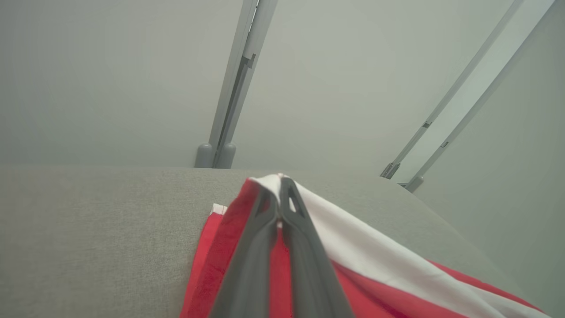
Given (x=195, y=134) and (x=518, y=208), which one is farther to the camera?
(x=518, y=208)

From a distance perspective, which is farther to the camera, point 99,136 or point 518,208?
point 518,208

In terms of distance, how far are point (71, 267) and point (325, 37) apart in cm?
67.4

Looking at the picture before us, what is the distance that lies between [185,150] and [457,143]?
1.173m

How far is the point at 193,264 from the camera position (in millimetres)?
184

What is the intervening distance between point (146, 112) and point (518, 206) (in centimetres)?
128.2

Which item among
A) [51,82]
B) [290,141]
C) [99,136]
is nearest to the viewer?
[51,82]

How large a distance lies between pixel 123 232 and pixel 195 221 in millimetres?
63

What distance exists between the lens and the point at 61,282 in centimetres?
13.9

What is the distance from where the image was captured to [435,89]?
3.159 feet

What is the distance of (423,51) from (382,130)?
0.335 m

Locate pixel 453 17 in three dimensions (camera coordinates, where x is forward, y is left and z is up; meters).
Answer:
(0.745, -0.621, 0.558)

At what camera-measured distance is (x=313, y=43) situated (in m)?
0.580

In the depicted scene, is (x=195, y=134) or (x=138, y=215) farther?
(x=195, y=134)

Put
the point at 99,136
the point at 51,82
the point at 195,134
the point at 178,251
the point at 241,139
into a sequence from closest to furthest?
1. the point at 178,251
2. the point at 51,82
3. the point at 99,136
4. the point at 195,134
5. the point at 241,139

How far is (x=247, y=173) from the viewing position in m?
0.351

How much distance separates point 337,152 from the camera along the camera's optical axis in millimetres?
912

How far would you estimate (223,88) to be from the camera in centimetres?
53.4

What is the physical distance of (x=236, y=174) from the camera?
0.334m

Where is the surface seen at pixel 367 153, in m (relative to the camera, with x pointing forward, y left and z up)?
(1.020, -0.399, 0.079)

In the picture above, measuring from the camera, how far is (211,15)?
42.9 cm

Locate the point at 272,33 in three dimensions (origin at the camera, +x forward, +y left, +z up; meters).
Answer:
(0.518, 0.028, 0.333)

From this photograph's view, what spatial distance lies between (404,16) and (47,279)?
93.4 centimetres
